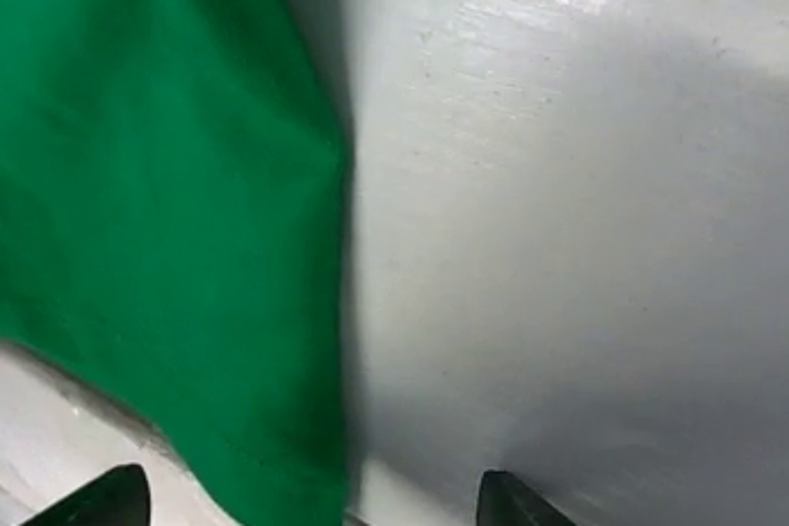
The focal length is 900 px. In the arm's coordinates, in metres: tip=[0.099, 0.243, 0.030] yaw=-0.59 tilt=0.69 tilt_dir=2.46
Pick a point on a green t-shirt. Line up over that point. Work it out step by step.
Green t-shirt: at (21, 44)
Spot straight below the gripper: (378, 423)
Offset right in the picture ~ -0.058 m
Offset up in the picture ~ 0.059 m
Picture right, in the arm's axes = (cos(yaw), sin(yaw)) = (cos(-0.59), sin(-0.59)) = (0.831, -0.556)
Picture up, in the arm's axes = (-sin(yaw), cos(yaw)) = (0.556, 0.831)
Move = offset right * picture right + offset up * picture up = -0.058 * (0.831, -0.556) + 0.059 * (0.556, 0.831) = (-0.015, 0.081) m
New position = tip + move = (0.099, 0.243) + (-0.015, 0.081) = (0.084, 0.324) m
Distance to move = sqrt((-0.015)**2 + 0.081**2) = 0.082 m
Lined up before moving (within 0.02 m)? 0.082 >= 0.02, so no
